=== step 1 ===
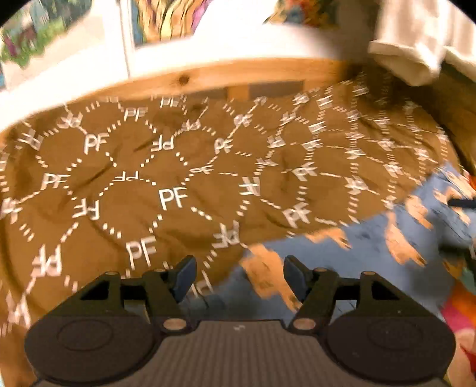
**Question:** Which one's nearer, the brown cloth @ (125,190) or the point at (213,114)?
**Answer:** The brown cloth @ (125,190)

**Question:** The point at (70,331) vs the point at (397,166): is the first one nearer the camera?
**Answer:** Yes

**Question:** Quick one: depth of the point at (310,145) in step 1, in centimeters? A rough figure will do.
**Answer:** About 37 cm

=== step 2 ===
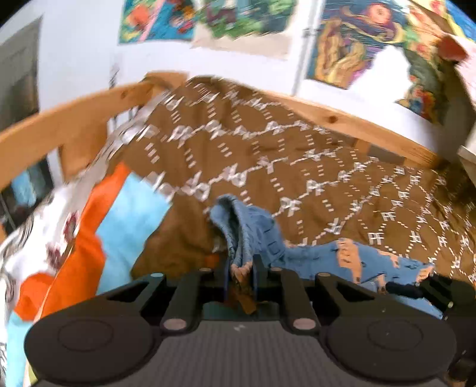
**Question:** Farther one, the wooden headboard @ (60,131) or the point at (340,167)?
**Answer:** The point at (340,167)

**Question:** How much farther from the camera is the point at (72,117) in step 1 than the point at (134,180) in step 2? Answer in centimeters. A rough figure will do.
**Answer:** 6 cm

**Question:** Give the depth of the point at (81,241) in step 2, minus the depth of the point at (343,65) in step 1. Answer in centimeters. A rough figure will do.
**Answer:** -30 cm

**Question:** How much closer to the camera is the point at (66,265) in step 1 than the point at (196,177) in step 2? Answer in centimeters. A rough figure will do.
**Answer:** 10 cm

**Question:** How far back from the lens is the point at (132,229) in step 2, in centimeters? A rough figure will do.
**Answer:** About 17 cm

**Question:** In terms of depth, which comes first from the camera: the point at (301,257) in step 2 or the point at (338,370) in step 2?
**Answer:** The point at (338,370) in step 2

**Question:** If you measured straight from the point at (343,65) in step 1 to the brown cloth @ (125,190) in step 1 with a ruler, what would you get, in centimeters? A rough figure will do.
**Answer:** About 57 cm

